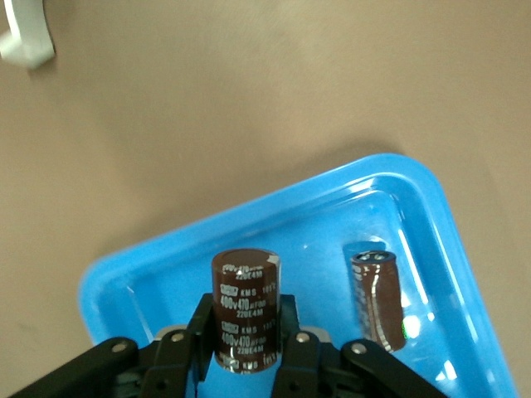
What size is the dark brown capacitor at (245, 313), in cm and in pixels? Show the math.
Real size ≈ 5.1 cm
Opposite edges: (245, 249), (245, 372)
Apparent size = 372 - 249 = 123 px
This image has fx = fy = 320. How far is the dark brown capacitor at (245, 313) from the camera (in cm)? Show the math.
Distance = focal length · real size / apparent size = 320 · 5.1 / 123 = 13.3 cm
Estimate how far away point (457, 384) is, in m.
0.233
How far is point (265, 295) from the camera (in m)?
0.130
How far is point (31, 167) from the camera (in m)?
0.263
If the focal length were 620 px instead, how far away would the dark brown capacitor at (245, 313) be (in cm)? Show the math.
Distance = focal length · real size / apparent size = 620 · 5.1 / 123 = 25.7 cm
